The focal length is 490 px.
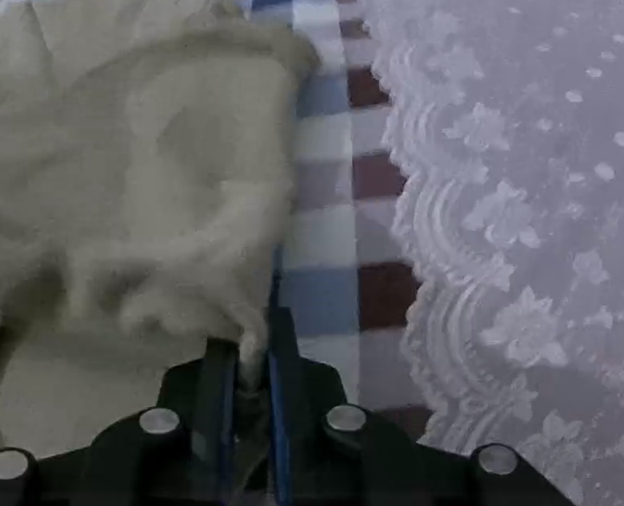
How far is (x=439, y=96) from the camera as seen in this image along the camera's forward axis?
19.9cm

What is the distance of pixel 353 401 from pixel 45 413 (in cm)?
8.9

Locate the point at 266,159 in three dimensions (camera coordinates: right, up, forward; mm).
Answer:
(-16, 33, 173)

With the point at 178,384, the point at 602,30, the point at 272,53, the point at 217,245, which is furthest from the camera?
the point at 602,30

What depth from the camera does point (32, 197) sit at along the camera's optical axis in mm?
170

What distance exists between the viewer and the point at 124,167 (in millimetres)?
178

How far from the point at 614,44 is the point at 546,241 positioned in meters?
0.16

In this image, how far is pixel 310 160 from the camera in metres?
0.18

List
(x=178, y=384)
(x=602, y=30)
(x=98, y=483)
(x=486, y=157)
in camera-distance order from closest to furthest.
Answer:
(x=98, y=483), (x=178, y=384), (x=486, y=157), (x=602, y=30)

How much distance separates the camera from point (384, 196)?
172 mm

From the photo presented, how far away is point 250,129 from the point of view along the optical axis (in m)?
0.18

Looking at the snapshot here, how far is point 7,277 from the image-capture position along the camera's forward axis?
14.2 cm

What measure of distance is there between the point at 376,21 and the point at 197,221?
15.6 cm

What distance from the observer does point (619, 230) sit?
15.5 cm

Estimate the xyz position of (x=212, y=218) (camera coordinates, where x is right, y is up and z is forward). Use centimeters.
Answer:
(-3.2, 1.1, 15.6)

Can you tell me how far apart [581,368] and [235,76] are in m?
0.17

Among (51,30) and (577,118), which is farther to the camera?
(51,30)

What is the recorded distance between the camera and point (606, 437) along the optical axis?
0.377 ft

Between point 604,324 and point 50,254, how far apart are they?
7.17 inches

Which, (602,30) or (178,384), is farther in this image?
(602,30)

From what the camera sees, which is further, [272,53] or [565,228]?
[272,53]

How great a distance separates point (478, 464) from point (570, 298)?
9.1 centimetres

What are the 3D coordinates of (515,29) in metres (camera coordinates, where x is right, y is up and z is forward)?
(0.114, 0.116, 0.232)
